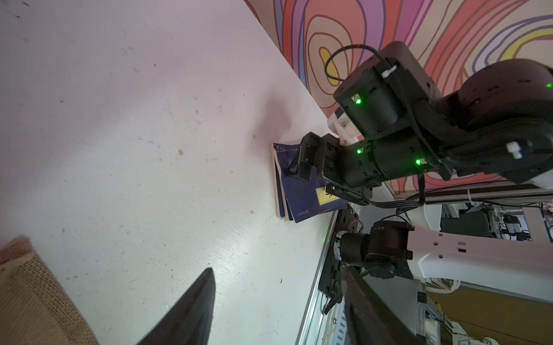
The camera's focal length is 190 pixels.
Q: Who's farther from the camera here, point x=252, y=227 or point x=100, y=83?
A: Point x=252, y=227 is more distant.
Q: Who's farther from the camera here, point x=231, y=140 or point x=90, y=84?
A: Point x=231, y=140 is more distant.
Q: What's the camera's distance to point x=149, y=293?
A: It's roughly 216 mm from the lens.
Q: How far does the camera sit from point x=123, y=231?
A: The depth is 210 mm.
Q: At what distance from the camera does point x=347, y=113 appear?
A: Roughly 210 mm.
